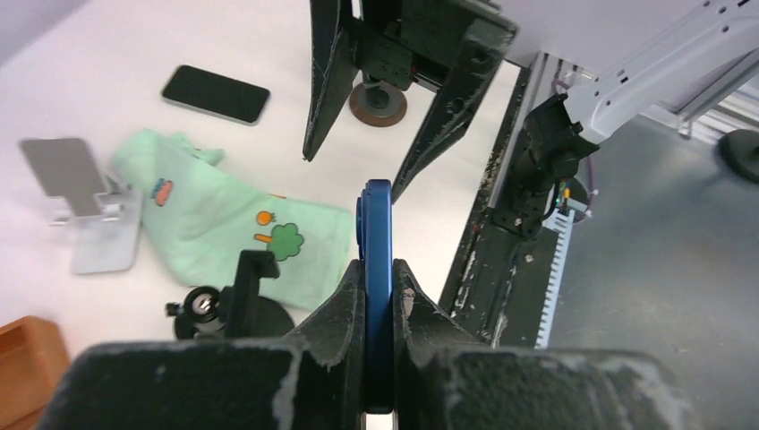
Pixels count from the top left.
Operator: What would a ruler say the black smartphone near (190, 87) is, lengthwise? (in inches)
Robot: 5.8 inches
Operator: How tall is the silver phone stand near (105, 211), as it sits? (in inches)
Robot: 4.7 inches
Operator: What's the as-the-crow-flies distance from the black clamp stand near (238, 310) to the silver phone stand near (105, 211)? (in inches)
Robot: 11.3 inches
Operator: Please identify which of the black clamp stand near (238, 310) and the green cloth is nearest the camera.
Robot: the black clamp stand
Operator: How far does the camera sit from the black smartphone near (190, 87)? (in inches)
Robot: 22.7 inches
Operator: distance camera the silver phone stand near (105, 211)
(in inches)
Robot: 16.9 inches
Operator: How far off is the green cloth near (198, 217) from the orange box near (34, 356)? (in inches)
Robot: 8.4 inches
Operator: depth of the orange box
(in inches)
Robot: 15.8 inches
